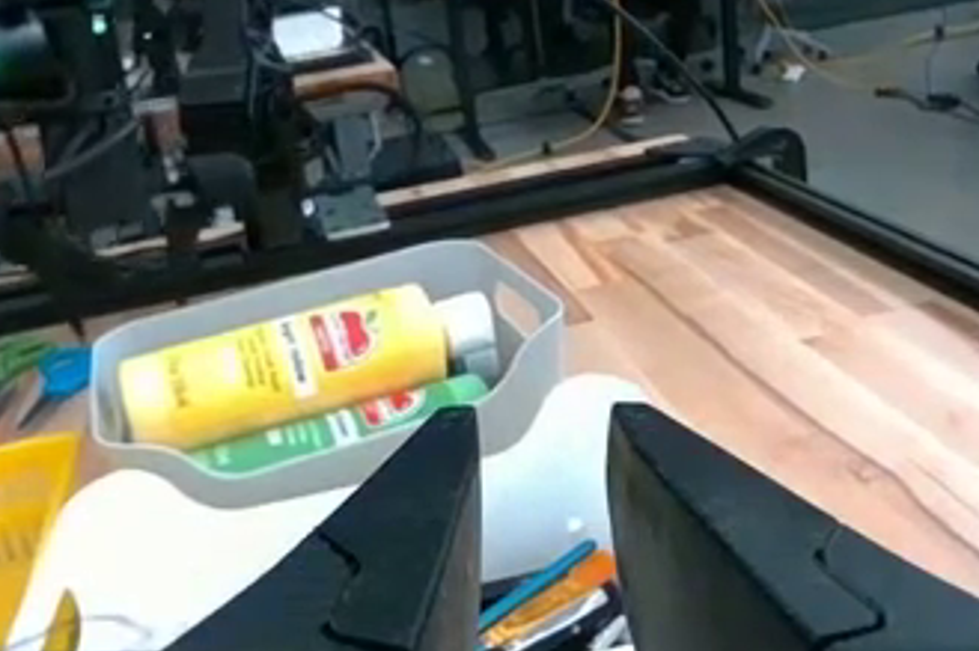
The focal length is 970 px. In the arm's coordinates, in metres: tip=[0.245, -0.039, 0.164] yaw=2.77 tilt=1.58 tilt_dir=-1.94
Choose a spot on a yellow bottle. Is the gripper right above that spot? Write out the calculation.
Yellow bottle: pixel (218, 387)
Where the gripper would land: below the image
Offset right in the image ≈ -0.132 m
Offset up in the image ≈ 0.264 m
Image right, in the arm's axes = (cos(yaw), sin(yaw)) = (cos(2.77), sin(2.77)) = (-0.932, 0.363)
Image up, in the arm's axes = (-sin(yaw), cos(yaw)) = (-0.363, -0.932)
Move = offset right × image right + offset up × image up = -0.132 × (-0.932, 0.363) + 0.264 × (-0.363, -0.932) = (0.027, -0.294) m
New position = tip + move = (0.245, -0.039) + (0.027, -0.294) = (0.272, -0.333) m
Length of the move = √(0.027² + (-0.294)²) = 0.295 m
Lined up (within 0.02 m)? 0.295 ≥ 0.02, so no
